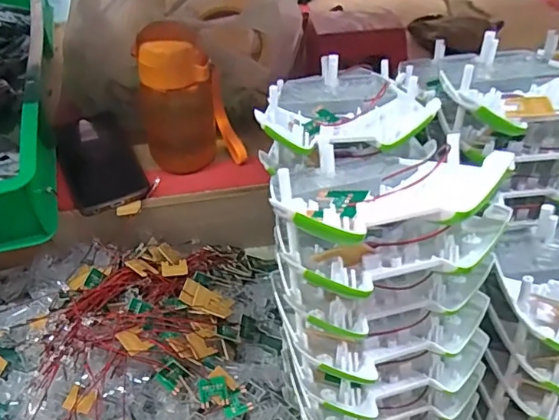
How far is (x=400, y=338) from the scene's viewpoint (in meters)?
0.267

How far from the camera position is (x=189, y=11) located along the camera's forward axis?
0.597 m

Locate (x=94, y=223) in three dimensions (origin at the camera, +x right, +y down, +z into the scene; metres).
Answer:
(-0.189, 0.014, 0.495)

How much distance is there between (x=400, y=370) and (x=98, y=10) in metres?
0.483

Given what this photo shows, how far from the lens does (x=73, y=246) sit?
530mm

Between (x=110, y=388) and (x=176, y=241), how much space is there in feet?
0.626

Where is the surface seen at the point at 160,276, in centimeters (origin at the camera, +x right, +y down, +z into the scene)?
(-11.7, 6.5, 47.1)

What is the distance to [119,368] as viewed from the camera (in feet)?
1.389

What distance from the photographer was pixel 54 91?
0.659 meters

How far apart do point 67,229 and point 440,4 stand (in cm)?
62.0

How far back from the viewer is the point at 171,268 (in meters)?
0.482

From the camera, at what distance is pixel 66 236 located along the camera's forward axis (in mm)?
522

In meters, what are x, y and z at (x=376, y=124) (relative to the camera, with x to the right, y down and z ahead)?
(0.058, -0.051, 0.343)

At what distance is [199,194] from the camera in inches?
21.58

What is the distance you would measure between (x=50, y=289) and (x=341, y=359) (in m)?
0.380

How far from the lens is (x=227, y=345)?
463 mm
